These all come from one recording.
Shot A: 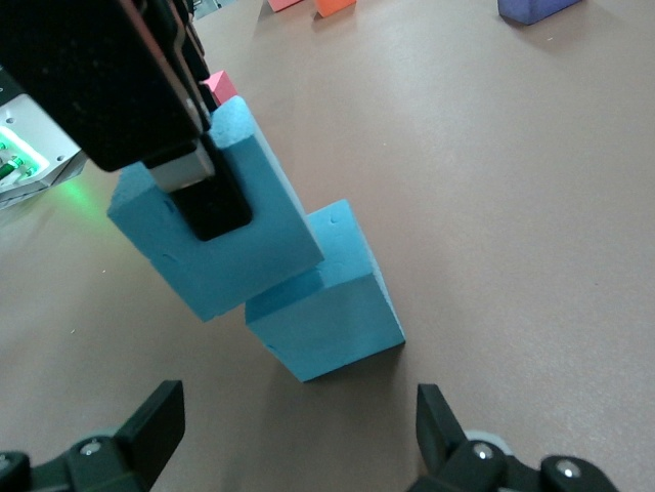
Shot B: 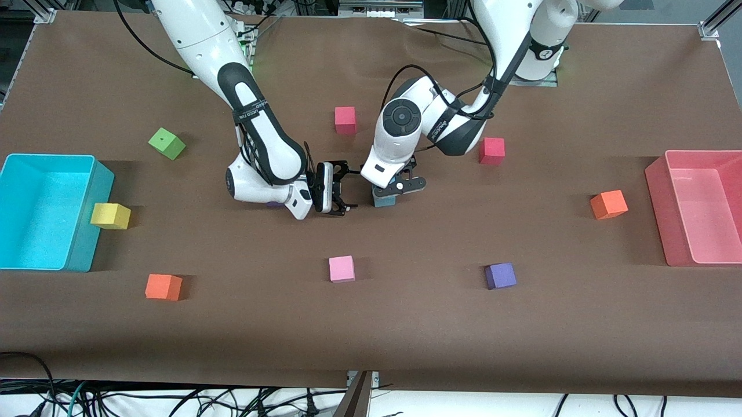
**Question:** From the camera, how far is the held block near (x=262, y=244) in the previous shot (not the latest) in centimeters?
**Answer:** 15.5

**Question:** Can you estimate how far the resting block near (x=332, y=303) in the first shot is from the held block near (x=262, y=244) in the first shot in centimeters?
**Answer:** 4.6

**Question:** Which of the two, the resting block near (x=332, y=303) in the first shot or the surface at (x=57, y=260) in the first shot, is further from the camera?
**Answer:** surface at (x=57, y=260) in the first shot

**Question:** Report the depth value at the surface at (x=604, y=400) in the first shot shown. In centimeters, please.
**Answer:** 16.0

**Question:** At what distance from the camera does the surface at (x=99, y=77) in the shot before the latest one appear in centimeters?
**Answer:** 9.5

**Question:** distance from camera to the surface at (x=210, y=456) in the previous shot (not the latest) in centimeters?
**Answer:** 20.8

